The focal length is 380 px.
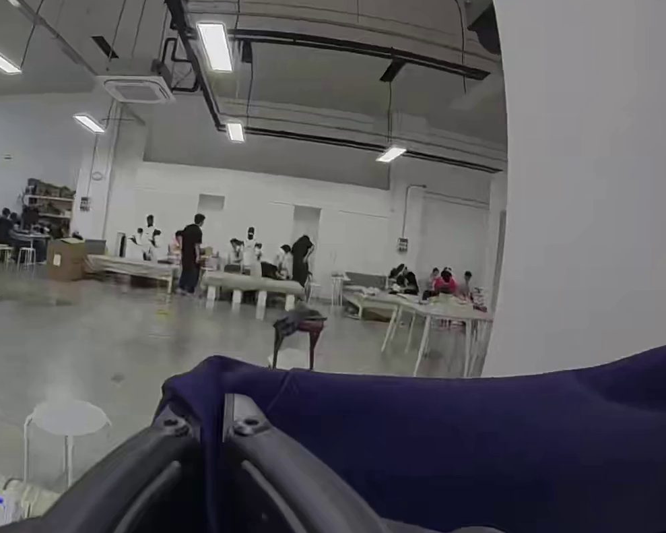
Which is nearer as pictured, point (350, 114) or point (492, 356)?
point (492, 356)

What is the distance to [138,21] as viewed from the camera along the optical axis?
18.619 ft

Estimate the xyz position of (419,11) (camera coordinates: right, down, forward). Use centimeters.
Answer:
(174.8, -412.4, 551.8)

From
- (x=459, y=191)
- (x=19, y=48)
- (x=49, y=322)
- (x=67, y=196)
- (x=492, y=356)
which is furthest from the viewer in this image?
(x=459, y=191)

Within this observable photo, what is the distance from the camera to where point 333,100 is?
956.0 cm

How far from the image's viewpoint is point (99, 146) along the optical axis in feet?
25.834

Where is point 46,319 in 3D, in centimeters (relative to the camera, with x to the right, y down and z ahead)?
(-327.5, 69.3, 356.2)

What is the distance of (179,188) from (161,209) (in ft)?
2.131

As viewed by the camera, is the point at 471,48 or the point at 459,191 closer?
the point at 471,48

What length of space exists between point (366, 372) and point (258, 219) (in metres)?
5.438

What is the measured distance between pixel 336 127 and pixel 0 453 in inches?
393.98

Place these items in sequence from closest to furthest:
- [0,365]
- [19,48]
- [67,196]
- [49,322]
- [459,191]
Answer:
[0,365] < [49,322] < [19,48] < [67,196] < [459,191]

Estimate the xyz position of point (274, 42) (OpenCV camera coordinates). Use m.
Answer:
(-0.559, -2.681, 4.074)

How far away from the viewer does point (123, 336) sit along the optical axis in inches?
147.86

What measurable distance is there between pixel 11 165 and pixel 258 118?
6938mm

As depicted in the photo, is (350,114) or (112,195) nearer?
(112,195)

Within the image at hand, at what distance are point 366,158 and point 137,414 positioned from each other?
8.394 metres

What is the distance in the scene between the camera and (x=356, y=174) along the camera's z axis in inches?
368.09

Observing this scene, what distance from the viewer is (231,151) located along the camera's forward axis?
8586 millimetres

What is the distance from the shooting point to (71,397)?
6.940 ft

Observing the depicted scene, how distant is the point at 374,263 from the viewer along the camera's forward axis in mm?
9480

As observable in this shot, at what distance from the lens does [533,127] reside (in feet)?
4.167

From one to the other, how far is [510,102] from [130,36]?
310.32 inches
